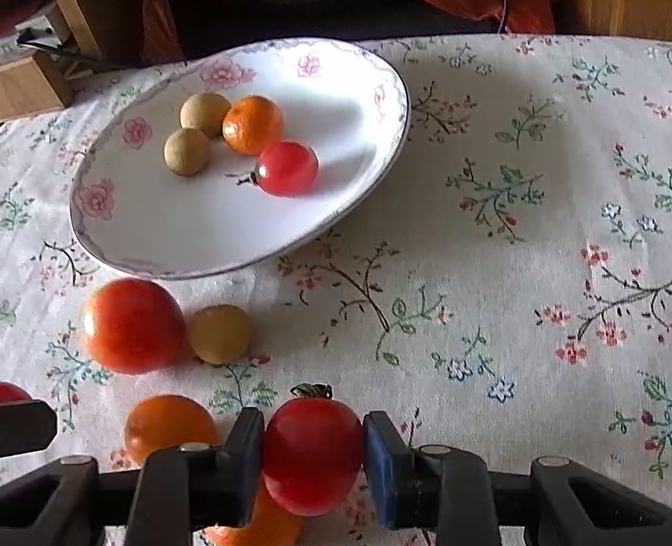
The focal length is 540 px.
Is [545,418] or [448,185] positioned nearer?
[545,418]

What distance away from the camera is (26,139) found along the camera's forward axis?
384 mm

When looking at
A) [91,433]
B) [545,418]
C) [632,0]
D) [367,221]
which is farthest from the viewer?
[632,0]

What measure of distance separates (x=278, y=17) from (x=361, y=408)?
36.7 cm

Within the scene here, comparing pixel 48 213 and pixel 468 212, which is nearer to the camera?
pixel 468 212

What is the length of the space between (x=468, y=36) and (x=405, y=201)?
148mm

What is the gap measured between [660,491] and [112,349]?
0.215 m

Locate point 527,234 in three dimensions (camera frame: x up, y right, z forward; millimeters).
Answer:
(17, 85, 230)

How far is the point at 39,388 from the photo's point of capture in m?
0.238

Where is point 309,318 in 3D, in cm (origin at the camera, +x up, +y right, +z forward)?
(-1.9, -1.1, 23.1)

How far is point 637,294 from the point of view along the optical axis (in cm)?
19.7

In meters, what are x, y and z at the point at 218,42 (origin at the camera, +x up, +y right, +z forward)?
(0.201, -0.100, 0.436)

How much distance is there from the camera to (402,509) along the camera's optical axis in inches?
3.72

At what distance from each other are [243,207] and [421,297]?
105 millimetres

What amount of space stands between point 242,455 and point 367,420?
4.0 centimetres

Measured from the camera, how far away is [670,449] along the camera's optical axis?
6.28 inches

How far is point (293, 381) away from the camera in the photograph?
21.6 cm

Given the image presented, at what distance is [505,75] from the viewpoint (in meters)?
0.299

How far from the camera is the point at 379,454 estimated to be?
0.358 feet

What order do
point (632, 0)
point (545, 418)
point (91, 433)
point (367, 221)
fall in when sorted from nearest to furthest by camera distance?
point (545, 418), point (91, 433), point (367, 221), point (632, 0)

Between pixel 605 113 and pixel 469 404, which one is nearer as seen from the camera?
pixel 469 404

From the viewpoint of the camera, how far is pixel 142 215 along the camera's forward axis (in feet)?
0.919

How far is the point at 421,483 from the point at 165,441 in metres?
0.120
